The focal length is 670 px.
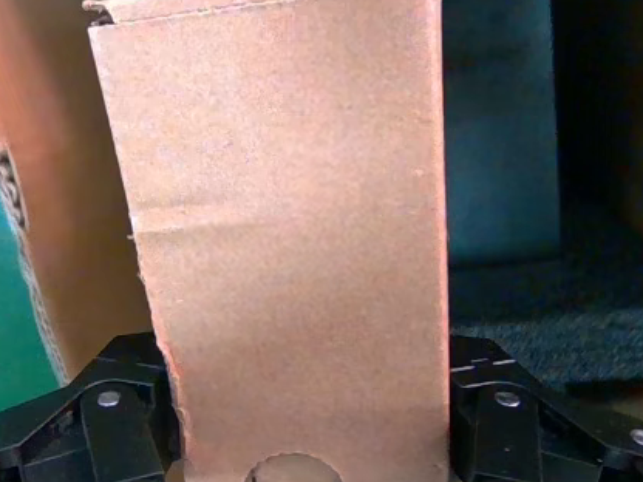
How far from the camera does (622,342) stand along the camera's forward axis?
1.238 ft

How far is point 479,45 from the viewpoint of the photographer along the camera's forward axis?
41.5 centimetres

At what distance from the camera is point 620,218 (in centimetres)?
48.4

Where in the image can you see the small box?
(286, 260)

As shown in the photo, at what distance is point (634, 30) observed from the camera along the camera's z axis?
0.421 m

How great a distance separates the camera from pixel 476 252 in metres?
0.459

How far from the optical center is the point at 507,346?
38.2 cm

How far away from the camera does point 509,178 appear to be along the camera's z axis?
44.3 cm

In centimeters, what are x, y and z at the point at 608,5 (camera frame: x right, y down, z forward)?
(17.5, -14.5, 45.0)

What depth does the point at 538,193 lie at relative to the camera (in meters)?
0.447

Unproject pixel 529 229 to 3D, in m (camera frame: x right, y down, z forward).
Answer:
(0.133, -0.007, 0.454)
